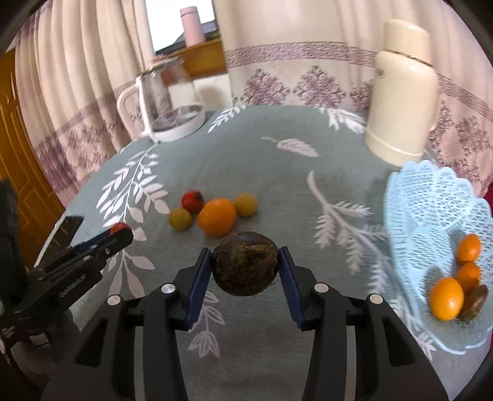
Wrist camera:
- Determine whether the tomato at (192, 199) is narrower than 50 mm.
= Yep
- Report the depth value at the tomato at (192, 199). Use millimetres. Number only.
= 217
